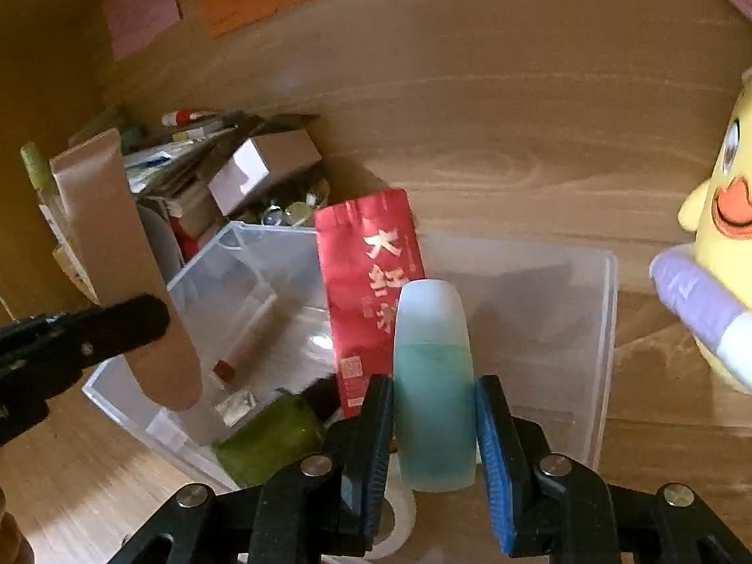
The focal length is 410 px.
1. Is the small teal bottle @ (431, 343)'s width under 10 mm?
No.
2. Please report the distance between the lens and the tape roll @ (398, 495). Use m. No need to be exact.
I'd say 0.15 m.
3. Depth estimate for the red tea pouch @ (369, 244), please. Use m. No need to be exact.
The red tea pouch @ (369, 244) sits about 0.22 m away.
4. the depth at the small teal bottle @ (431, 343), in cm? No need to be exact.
It's 12 cm away.
